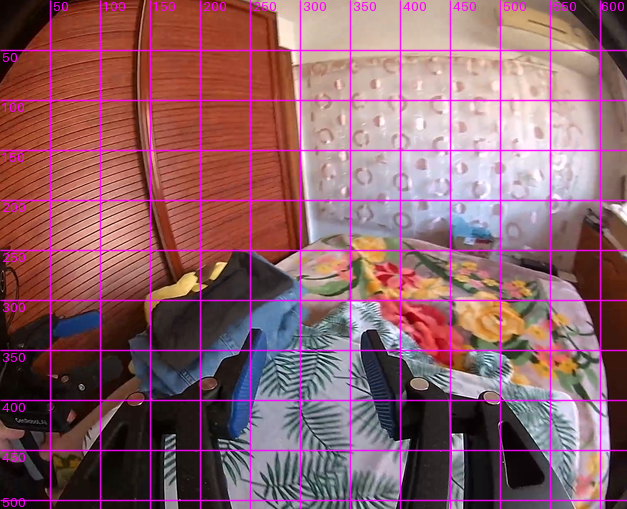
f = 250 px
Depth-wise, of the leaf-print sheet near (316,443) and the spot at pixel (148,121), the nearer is the leaf-print sheet near (316,443).
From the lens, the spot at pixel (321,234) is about 244 centimeters away.
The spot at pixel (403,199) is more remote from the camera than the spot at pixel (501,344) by 126 centimeters.
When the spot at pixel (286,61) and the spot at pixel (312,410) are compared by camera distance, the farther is the spot at pixel (286,61).
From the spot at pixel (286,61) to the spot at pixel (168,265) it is 138 centimeters.
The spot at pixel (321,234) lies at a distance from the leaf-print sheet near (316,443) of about 224 centimeters.
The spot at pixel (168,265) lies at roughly 85 centimeters from the camera.
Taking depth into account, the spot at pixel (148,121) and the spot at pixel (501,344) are 136 centimeters apart.
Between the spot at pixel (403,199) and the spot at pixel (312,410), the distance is 184 centimeters.
